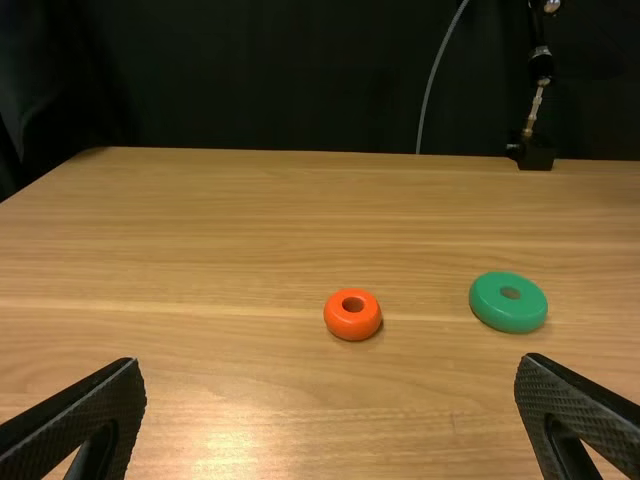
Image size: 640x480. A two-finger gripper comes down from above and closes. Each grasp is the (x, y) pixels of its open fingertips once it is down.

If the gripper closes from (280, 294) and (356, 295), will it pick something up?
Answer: No

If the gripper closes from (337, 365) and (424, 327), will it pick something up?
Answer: No

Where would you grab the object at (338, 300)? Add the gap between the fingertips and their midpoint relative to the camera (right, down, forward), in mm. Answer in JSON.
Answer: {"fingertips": [[310, 318], [393, 325]], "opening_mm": 63, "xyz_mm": [22, 64, 300]}

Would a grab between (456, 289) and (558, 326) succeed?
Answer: Yes

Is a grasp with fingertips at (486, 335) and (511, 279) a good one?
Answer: Yes

